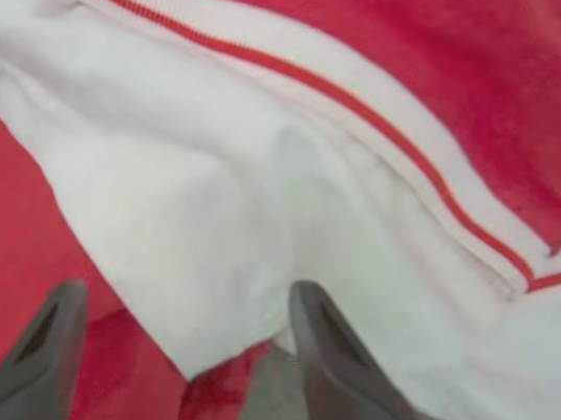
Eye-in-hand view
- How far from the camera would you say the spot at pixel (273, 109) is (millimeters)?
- Estimated at 126 mm.
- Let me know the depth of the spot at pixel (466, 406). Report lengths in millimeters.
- Approximately 146 mm.
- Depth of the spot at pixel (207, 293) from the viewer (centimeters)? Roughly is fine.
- It's roughly 13 cm from the lens.
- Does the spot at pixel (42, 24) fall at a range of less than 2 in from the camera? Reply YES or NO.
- NO
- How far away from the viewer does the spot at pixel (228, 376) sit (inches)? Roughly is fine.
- Its depth is about 6 in.
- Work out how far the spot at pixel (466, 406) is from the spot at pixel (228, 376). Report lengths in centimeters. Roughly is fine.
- Looks like 7 cm.
